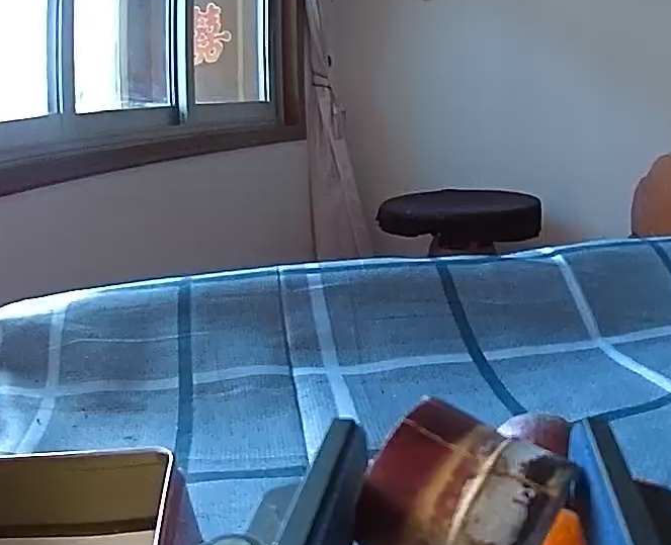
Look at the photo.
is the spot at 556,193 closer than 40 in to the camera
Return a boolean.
False

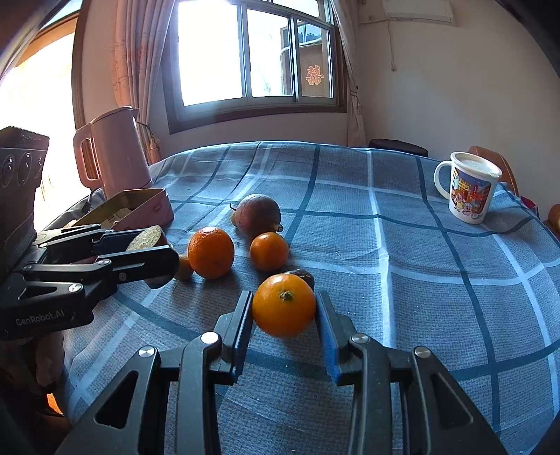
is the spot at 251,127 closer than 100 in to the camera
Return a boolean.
True

